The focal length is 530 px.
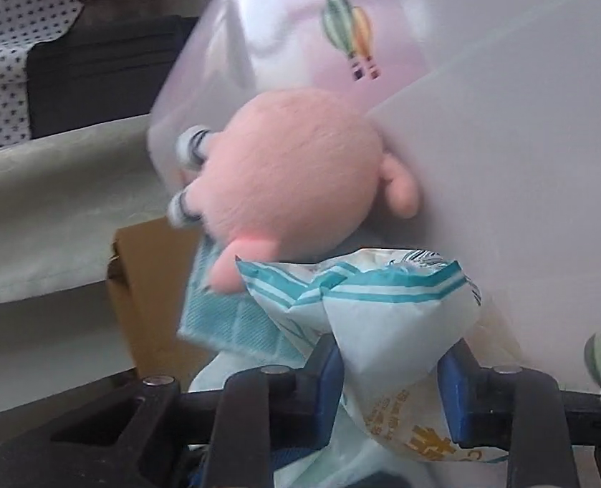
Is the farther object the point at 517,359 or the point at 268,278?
the point at 517,359

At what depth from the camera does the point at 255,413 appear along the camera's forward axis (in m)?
0.082

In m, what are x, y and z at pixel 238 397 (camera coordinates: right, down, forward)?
(-0.011, 0.026, 0.088)

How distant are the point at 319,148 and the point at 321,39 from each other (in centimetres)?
8.7

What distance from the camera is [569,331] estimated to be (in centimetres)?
18.3

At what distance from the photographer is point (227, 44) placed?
1.254 ft

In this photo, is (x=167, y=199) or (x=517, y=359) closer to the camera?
(x=517, y=359)

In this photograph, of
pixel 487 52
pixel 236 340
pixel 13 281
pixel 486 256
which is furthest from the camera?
pixel 13 281

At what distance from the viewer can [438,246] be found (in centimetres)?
23.7

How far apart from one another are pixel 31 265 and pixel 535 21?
97.4cm

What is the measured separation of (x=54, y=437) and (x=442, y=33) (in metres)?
0.193

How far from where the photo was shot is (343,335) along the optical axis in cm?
12.2

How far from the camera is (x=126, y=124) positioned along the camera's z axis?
104.8 cm

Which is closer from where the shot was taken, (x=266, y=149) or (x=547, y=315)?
(x=547, y=315)

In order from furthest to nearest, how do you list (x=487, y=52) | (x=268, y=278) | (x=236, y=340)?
(x=236, y=340)
(x=487, y=52)
(x=268, y=278)

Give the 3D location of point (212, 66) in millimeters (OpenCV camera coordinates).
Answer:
(-75, -143, 419)

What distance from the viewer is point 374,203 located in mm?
258

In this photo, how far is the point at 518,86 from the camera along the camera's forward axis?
17.4cm

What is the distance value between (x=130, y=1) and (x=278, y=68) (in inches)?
59.06

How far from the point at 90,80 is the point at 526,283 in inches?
46.65

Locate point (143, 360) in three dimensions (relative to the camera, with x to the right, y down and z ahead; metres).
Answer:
(-0.206, 0.151, 0.665)

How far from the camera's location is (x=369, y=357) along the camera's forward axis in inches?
4.61

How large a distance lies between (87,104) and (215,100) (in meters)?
0.849
